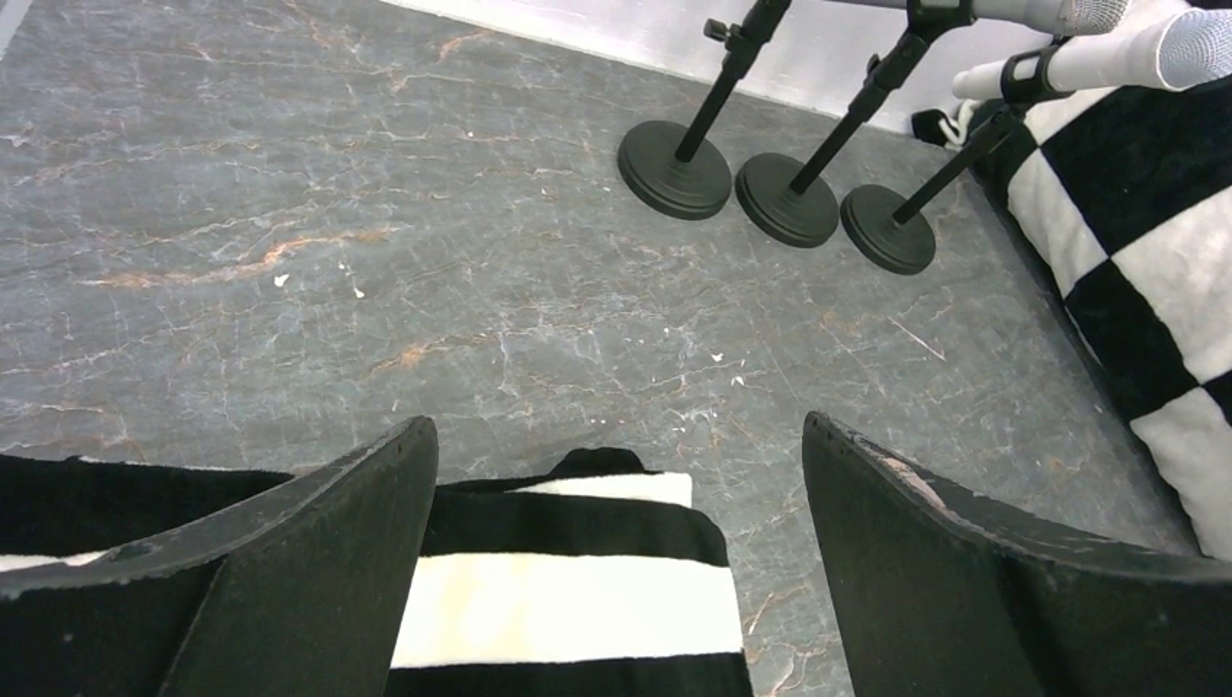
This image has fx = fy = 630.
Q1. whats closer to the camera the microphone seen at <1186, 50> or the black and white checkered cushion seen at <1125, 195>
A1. the microphone

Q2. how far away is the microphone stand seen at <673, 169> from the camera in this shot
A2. 0.566 m

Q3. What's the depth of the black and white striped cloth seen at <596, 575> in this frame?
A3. 0.343 m

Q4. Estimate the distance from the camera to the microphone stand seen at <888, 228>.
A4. 0.642 m

